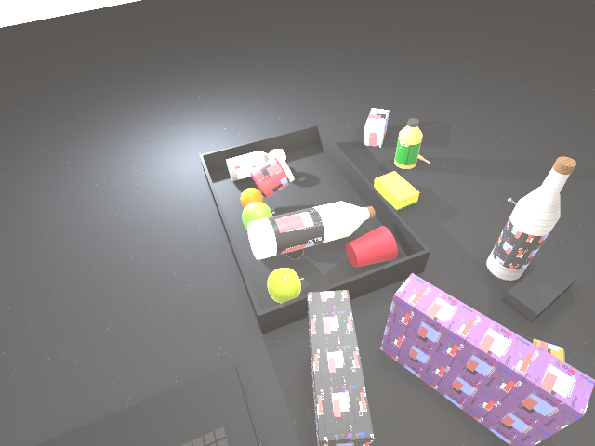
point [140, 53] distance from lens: 193 cm
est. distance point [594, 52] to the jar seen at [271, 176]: 173 cm
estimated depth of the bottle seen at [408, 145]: 105 cm
